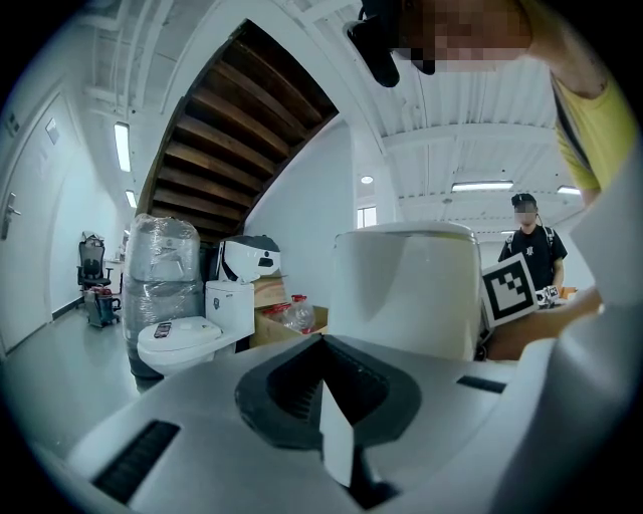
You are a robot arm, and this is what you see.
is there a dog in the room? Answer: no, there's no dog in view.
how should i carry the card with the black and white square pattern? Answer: by the edges, without bending it
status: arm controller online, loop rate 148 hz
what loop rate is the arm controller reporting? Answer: 148 hz
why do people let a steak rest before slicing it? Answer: resting helps the meat hold on to its juices when you cut it.
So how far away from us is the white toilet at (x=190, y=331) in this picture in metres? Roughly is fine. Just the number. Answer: 0.6
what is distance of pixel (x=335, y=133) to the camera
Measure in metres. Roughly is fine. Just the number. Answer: 1.5
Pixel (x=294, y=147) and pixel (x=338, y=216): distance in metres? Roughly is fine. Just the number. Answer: 1.1
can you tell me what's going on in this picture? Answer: it's a fisheye view of a bright indoor space with a white toilet, plastic-wrapped items, wooden stairs overhead and two people nearby.
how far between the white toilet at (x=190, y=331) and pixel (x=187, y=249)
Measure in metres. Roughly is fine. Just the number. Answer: 0.6
